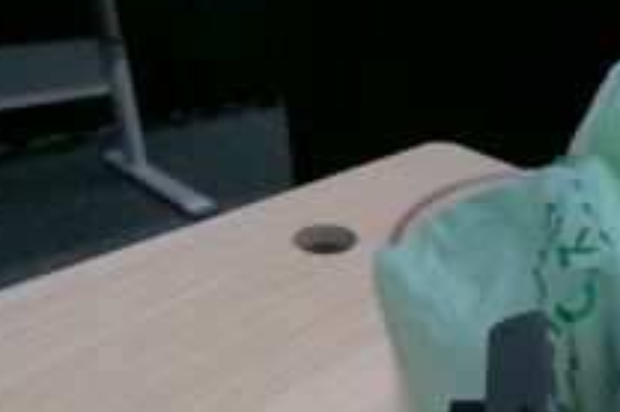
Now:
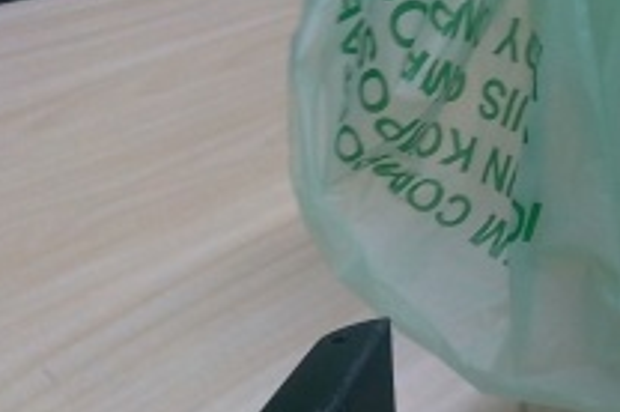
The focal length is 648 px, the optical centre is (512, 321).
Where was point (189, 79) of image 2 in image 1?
[161, 341]
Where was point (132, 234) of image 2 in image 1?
out of view
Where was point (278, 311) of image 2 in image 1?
out of view
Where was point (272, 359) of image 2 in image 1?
out of view
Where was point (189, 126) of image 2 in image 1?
[164, 385]
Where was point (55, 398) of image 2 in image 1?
out of view
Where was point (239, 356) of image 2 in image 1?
out of view
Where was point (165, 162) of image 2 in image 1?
out of view
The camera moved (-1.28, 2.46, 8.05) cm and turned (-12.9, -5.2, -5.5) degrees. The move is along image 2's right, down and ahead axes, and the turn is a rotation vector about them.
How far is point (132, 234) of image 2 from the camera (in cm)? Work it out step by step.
Match in image 1: out of view, so can't triangulate
Depth by eye ≈ 24.5 cm
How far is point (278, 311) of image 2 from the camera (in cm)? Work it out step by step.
Match in image 1: out of view, so can't triangulate
Depth by eye ≈ 23.1 cm
